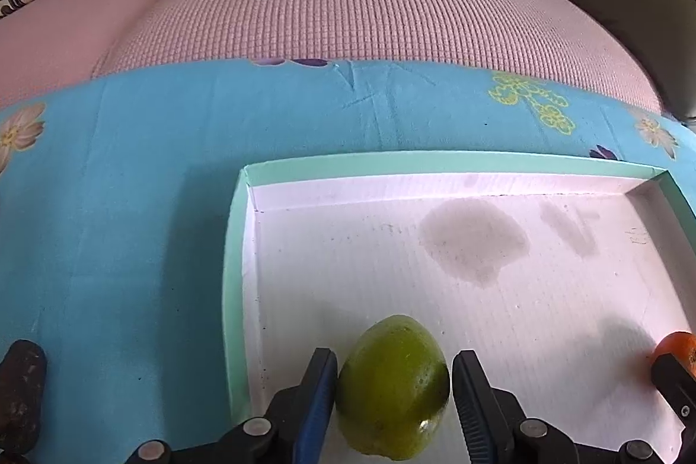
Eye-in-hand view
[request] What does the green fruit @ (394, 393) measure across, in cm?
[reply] 3.5 centimetres.
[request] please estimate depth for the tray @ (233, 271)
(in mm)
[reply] 122 millimetres.
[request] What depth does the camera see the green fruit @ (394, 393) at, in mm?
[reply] 98 millimetres.
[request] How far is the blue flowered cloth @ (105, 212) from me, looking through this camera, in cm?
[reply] 14.6 centimetres.
